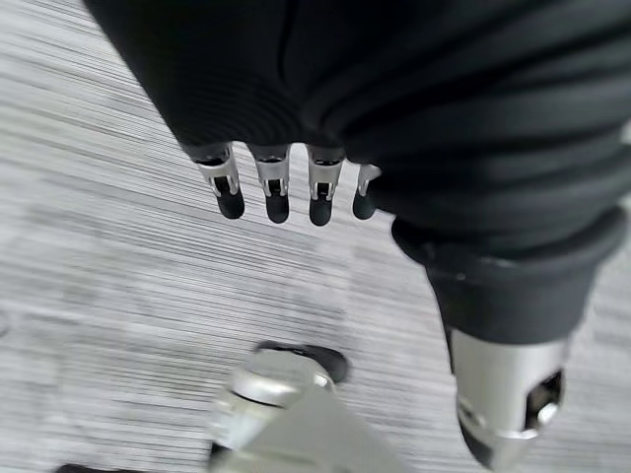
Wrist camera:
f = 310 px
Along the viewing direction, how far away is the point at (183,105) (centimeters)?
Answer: 7.9
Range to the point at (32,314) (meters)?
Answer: 0.495
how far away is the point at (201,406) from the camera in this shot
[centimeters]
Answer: 53.9
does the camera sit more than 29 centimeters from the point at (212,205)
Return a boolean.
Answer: True
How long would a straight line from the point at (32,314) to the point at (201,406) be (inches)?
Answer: 12.3
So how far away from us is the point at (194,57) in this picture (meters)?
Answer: 0.060
